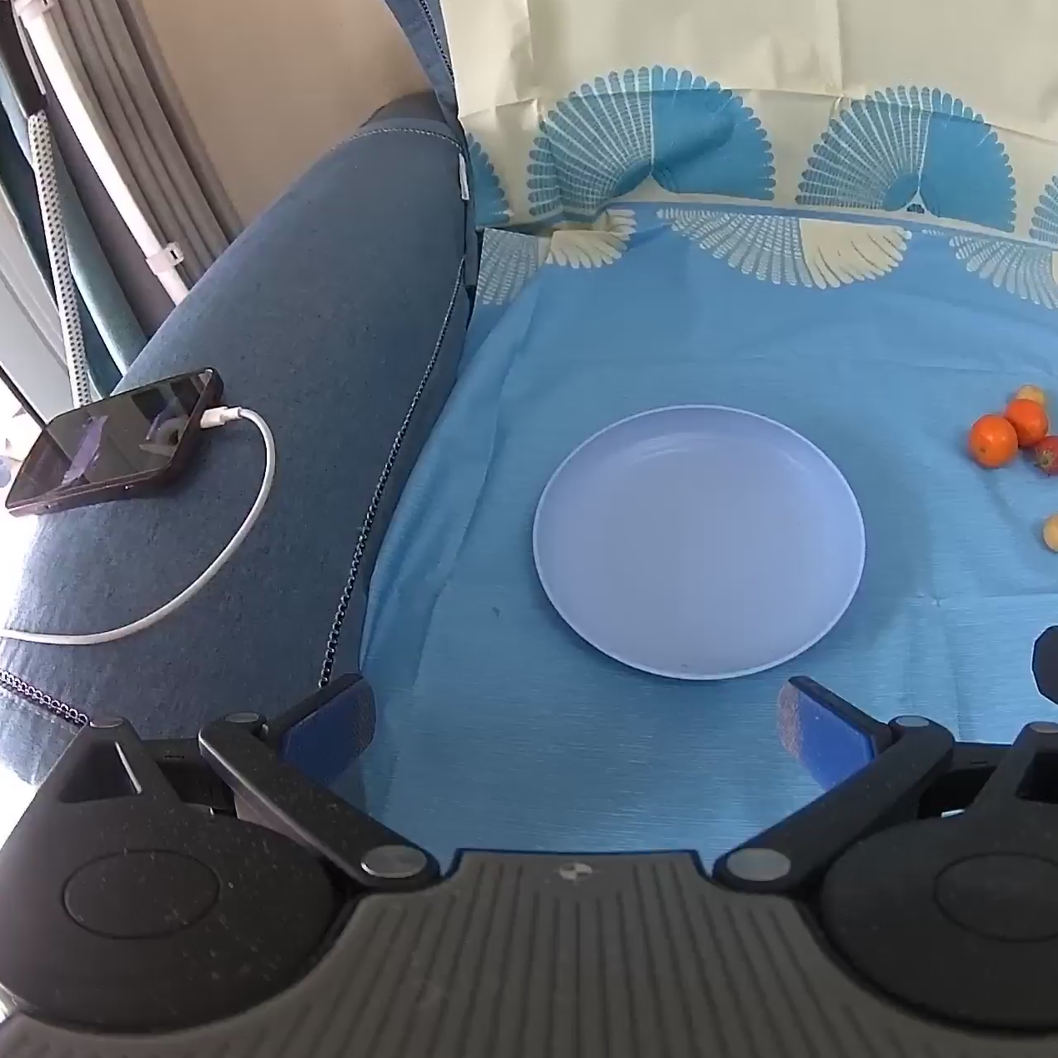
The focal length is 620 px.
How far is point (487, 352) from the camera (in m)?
0.479
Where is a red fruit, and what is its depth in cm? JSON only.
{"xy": [1054, 458], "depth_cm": 34.5}
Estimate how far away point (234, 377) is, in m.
0.300
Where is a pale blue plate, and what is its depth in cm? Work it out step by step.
Location: (702, 544)
Endpoints: (533, 542), (864, 542)
Apparent size = 864 - 533 = 331 px
Actual size: about 19.3 cm
Distance from the camera = focal length * actual size / apparent size = 620 * 19.3 / 331 = 36.2 cm
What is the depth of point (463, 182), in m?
0.539
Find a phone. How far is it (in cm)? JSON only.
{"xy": [122, 446], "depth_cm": 25.1}
